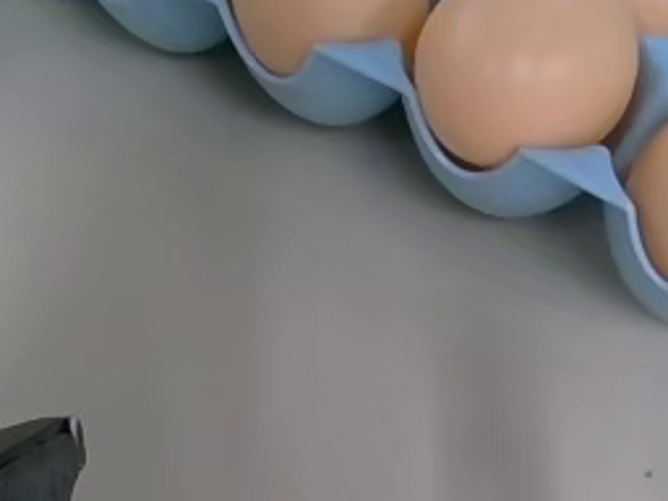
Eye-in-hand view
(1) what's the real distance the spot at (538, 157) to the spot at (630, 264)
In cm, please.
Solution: ~2.7 centimeters
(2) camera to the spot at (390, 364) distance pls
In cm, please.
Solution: ~18.9 centimeters
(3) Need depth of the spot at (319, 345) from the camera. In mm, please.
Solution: ~191 millimeters
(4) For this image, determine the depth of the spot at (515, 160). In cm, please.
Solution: ~19.0 centimeters
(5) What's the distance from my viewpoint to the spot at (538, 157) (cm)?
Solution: ~18.6 centimeters
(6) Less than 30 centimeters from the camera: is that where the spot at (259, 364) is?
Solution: yes
